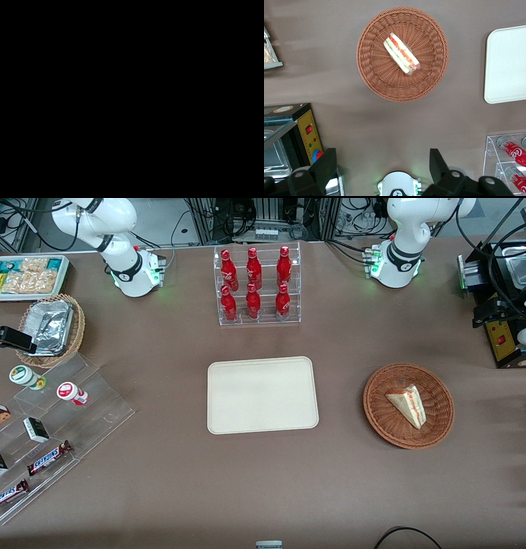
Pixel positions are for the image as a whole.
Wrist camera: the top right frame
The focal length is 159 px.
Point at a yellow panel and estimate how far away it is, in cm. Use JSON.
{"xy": [307, 133], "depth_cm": 56.7}
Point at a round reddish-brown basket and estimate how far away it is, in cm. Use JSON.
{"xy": [374, 78], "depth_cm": 55.5}
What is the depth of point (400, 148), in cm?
68.0
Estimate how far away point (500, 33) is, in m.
0.531
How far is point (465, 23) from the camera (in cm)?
52.2
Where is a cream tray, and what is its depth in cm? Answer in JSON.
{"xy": [505, 65], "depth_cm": 56.8}
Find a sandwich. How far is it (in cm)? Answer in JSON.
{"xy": [400, 54], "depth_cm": 45.9}
